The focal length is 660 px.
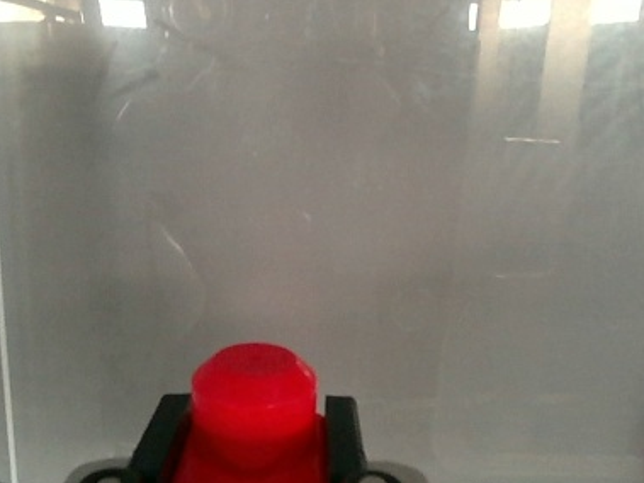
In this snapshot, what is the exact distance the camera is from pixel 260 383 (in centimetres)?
13.3

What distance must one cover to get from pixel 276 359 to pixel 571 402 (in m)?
0.125

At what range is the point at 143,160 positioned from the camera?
0.196 meters

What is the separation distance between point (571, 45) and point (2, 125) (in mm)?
169

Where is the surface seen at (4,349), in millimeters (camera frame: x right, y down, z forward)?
(-105, 36, 214)

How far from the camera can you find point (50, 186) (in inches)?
7.81

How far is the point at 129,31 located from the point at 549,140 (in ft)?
0.418

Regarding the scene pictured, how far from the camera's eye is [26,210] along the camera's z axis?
20.0cm

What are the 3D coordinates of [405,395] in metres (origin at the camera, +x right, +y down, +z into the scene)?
(0.027, 0.051, 0.221)

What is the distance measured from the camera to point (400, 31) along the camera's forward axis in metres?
0.187

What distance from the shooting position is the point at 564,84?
0.193 m

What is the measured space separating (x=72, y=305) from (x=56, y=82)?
7.0 cm

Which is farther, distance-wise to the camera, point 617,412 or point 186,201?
point 617,412

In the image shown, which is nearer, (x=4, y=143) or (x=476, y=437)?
(x=4, y=143)

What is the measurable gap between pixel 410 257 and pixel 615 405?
8.7 cm

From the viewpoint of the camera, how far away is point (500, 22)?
0.614 feet

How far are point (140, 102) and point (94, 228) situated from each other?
4.2 cm

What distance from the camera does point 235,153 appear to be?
0.644ft

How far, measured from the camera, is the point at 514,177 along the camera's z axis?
0.200 meters

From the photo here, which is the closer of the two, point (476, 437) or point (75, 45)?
point (75, 45)

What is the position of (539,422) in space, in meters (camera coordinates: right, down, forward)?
(0.073, 0.060, 0.225)
